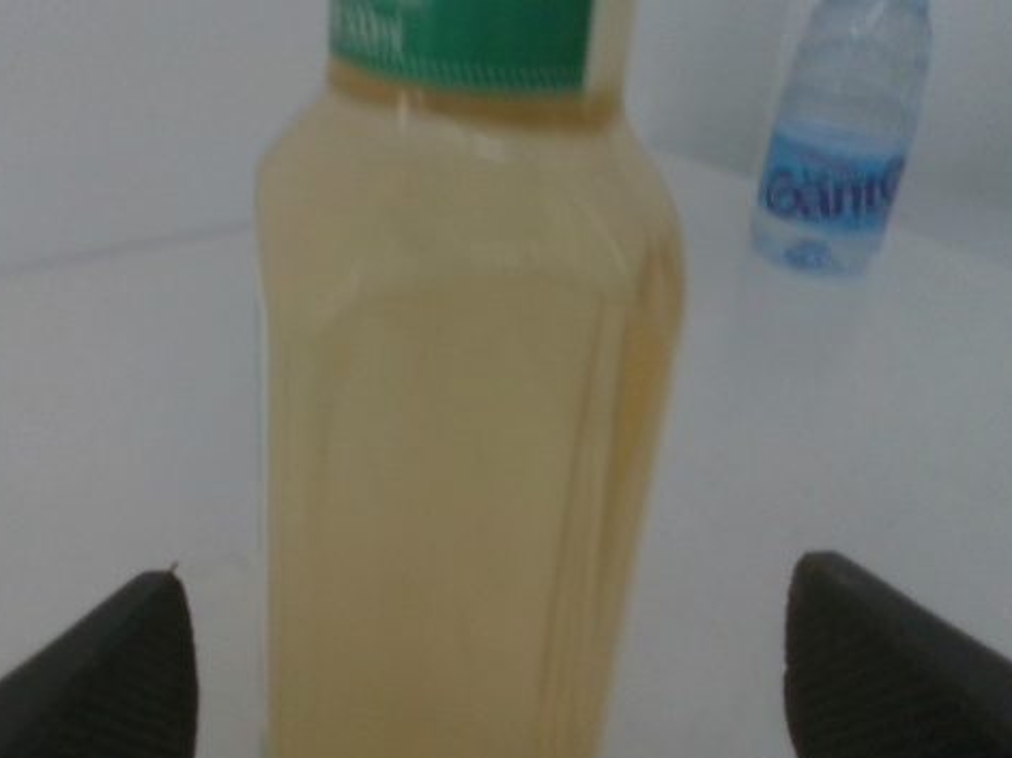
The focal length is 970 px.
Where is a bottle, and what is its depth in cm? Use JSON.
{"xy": [851, 95], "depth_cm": 44.4}
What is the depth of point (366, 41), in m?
0.469
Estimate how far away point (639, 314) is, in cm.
41.6
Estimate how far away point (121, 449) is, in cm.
29.4
